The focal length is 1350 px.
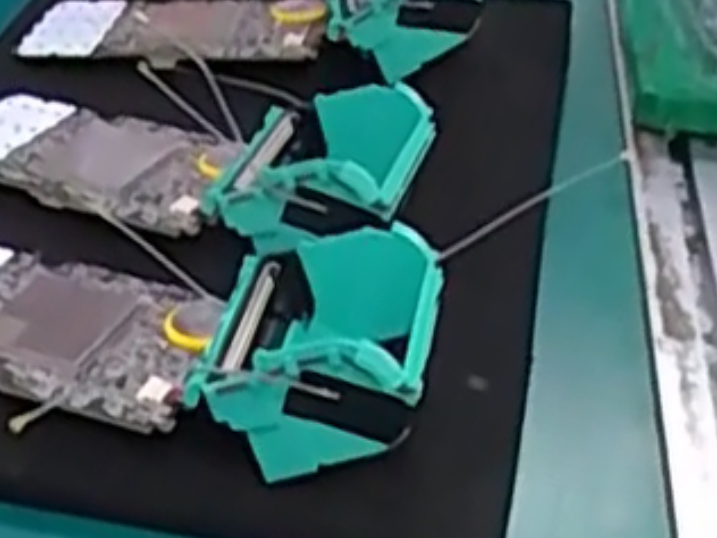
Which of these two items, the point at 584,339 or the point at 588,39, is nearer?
the point at 584,339

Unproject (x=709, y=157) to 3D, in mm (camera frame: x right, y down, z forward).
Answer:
(140, -45, 554)

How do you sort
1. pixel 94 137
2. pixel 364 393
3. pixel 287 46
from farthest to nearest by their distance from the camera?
pixel 287 46
pixel 94 137
pixel 364 393

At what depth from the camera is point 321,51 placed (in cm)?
57.7

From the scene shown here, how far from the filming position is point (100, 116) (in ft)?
1.743

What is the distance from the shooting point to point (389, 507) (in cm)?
37.4

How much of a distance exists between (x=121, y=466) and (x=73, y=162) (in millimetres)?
164

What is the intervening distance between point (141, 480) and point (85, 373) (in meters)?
0.038

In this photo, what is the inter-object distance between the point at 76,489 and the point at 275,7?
0.961 ft

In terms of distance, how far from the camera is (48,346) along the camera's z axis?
0.409 metres

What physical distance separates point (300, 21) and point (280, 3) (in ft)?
0.068

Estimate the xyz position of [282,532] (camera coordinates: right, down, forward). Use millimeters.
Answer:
(-21, 72, 374)

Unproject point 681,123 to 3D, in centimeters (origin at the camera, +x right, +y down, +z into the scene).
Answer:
(13.3, -6.0, 57.1)

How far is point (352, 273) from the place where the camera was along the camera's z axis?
1.365 ft

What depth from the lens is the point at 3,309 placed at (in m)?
0.426

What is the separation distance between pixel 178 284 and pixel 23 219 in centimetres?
8.4

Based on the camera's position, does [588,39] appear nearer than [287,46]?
No

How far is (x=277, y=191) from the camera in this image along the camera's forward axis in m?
0.434

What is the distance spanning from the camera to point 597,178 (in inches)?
20.60

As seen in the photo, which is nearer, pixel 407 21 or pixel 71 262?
pixel 71 262

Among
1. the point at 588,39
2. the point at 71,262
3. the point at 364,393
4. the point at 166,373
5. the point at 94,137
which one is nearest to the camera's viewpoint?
the point at 364,393

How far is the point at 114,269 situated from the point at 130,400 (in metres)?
0.072

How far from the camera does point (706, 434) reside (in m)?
0.420
